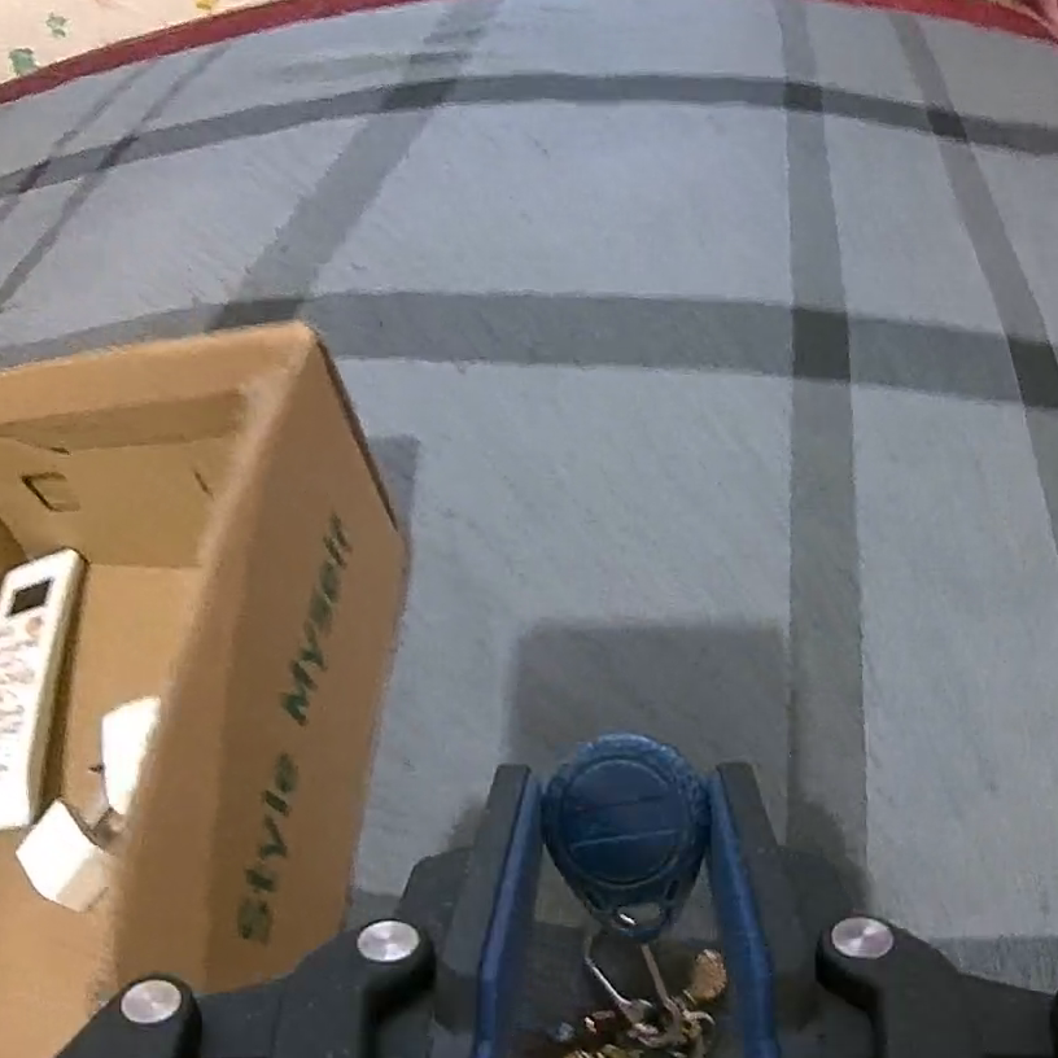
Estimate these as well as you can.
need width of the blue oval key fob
About 28 mm.

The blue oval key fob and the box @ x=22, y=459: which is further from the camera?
The box.

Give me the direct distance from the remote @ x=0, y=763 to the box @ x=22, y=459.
About 123 mm.

